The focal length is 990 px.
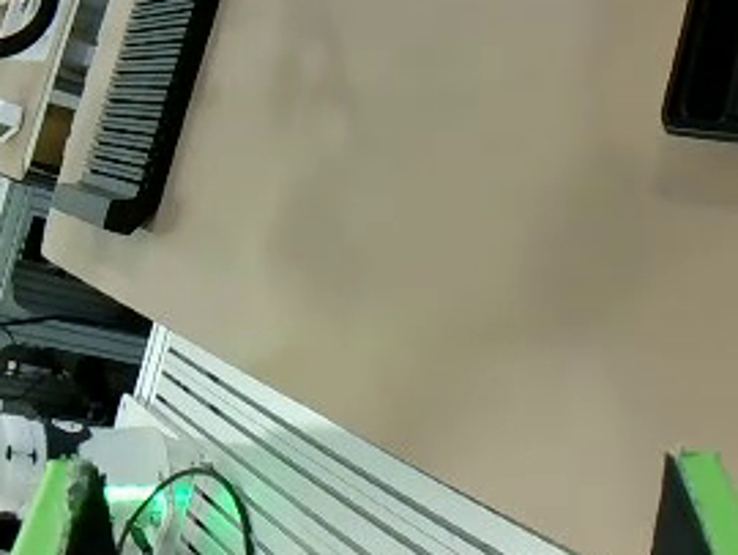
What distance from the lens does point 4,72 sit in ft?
7.031

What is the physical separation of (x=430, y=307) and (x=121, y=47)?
61.8 cm

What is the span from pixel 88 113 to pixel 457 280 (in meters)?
0.699

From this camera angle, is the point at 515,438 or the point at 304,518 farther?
the point at 304,518

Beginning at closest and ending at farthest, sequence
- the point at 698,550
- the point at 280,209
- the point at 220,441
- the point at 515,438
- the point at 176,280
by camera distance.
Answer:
the point at 698,550, the point at 515,438, the point at 280,209, the point at 176,280, the point at 220,441

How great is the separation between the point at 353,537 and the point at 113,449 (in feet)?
1.197

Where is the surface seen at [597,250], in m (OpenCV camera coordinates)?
(0.114, -0.013, 0.481)

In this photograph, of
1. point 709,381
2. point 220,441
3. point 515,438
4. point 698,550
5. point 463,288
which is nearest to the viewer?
point 698,550

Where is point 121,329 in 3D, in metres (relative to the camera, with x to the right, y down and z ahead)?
(-0.563, 0.123, 2.190)

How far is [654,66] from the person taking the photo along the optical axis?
469 mm

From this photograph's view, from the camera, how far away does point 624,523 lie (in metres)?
0.432

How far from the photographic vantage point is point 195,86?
35.92 inches

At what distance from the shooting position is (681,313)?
1.415ft

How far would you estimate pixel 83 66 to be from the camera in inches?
77.57

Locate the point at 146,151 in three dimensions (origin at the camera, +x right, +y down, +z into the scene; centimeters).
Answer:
(-21.1, -11.8, 90.9)

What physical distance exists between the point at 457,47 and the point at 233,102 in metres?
0.291

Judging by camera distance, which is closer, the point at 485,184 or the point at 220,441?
the point at 485,184

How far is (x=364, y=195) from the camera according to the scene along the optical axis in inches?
25.66

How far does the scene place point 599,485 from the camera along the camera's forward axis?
0.449m

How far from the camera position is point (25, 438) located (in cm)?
101.3

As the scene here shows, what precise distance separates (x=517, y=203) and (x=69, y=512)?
1.413ft

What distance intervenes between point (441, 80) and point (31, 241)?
180.7 centimetres
